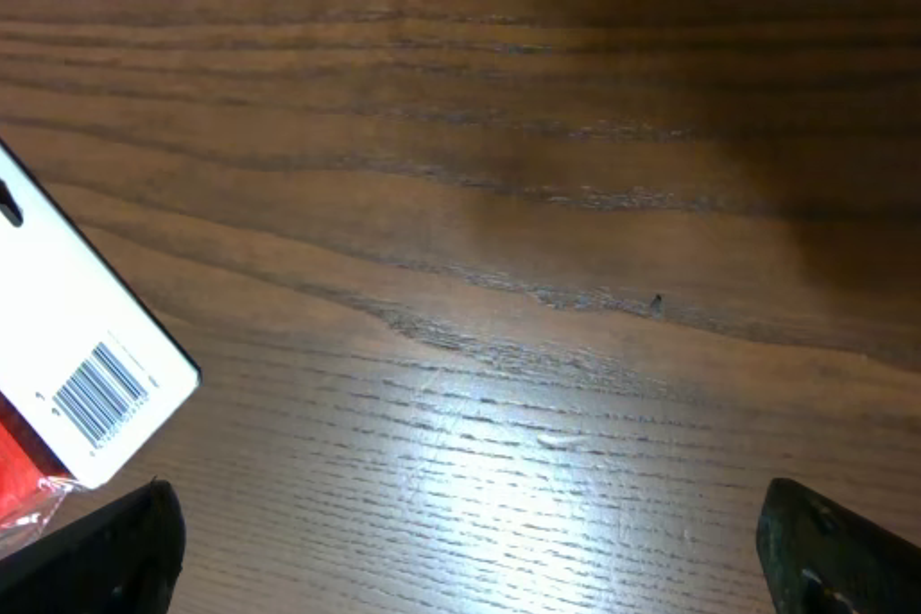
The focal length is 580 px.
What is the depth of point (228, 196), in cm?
17.2
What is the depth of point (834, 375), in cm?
13.5
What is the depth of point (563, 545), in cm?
16.6
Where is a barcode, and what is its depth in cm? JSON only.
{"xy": [101, 394], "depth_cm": 19.9}
